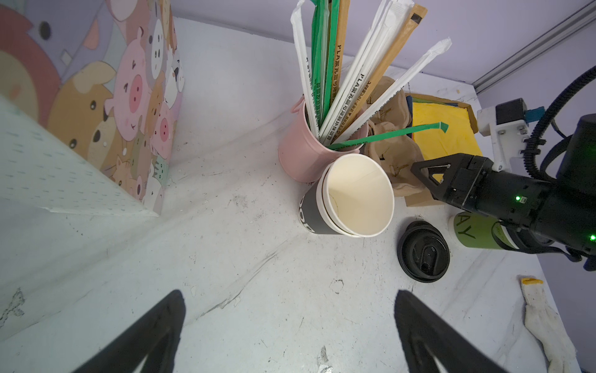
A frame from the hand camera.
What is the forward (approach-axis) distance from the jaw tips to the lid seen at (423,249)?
209 mm along the approach axis.
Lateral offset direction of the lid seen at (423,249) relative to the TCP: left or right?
Hmm, right.
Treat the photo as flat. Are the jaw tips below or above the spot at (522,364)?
The jaw tips appear above the spot at (522,364) in the photo.
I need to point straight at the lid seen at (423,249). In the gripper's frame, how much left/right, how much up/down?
The gripper should go 222 mm to the right and 167 mm down.
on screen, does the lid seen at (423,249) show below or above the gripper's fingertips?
In the frame, the lid seen at (423,249) is above the gripper's fingertips.
